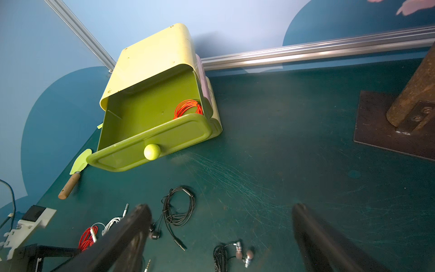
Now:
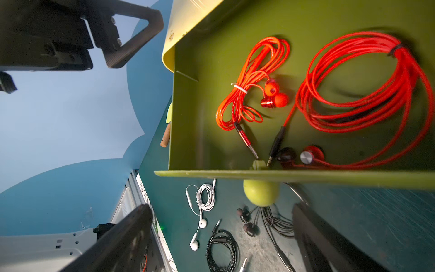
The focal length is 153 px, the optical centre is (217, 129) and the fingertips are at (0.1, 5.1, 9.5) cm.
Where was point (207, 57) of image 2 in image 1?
[129, 107]
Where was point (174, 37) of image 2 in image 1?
[111, 91]
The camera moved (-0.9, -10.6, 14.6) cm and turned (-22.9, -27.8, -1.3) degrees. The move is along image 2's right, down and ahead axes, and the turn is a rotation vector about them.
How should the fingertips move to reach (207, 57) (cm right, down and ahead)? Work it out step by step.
Match in image 1: (129, 107)
Lens distortion: small, but non-square pixels can throw off triangulation
Estimated depth ≈ 18.8 cm
Right of the camera ≈ -1.2 cm
Down from the camera ≈ -8.3 cm
From the fingertips = (right, down, depth) - fingertips = (-1.2, -8.3, 18.8) - (0.1, 5.1, 9.5) = (-1.3, -13.4, 9.3) cm
If I closed now, would that point be between the fingertips? no
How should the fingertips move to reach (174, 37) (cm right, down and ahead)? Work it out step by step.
Match in image 1: (111, 91)
Lens distortion: small
With the camera's turn undone = (111, 91) rotated by (22.9, 27.8, 1.3) degrees = (191, 28)
Parallax in x = 191 - 174 = 17 px
Pixels from centre = 191 - 217 = -26 px
Depth = (focal length × move right - pixels from centre × move ahead) / parallax = (153 × (-0.9) - (-26) × 14.6) / 17 = (-137.7 - (-379.6)) / 17 = 241.9 / 17 = 14.2 cm
Right of the camera ≈ -4.0 cm
Down from the camera ≈ -8.0 cm
From the fingertips = (right, down, depth) - fingertips = (-4.0, -8.0, 14.2) - (0.1, 5.1, 9.5) = (-4.1, -13.1, 4.7) cm
If I closed now, would that point be between the fingertips? no
